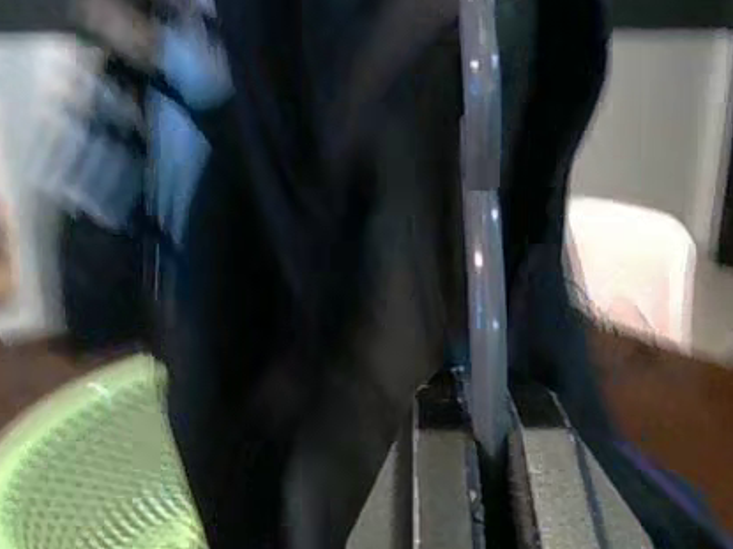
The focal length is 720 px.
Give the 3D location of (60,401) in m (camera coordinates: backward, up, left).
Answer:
(-0.509, -0.089, 0.212)

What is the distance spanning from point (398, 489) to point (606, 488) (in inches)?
0.90

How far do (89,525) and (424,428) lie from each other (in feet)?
1.544

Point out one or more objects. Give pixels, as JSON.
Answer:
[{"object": "hanger", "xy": [477, 142]}]

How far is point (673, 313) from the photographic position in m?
0.898

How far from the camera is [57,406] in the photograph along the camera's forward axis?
1.659ft

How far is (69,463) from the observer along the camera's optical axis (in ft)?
1.639

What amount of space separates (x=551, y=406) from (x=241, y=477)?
104 millimetres

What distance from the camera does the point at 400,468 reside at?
0.263 ft

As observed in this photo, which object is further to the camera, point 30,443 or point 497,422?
point 30,443

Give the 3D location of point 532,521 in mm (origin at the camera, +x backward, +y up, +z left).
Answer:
(-72, -26, -17)

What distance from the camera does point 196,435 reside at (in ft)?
0.571

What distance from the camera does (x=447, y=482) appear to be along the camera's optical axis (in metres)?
0.076

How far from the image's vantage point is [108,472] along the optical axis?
0.517 meters

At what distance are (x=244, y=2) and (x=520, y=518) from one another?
124 millimetres

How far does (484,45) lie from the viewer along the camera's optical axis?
0.310ft

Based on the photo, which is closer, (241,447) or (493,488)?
(493,488)

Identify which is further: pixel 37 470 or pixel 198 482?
pixel 37 470
